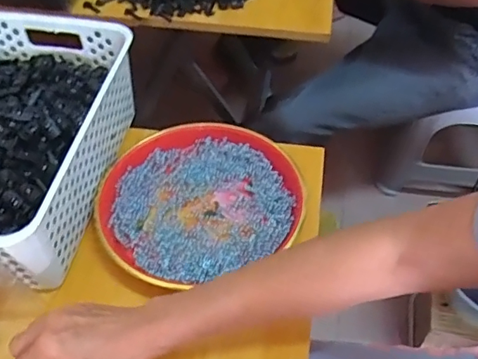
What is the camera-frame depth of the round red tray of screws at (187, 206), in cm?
54.1
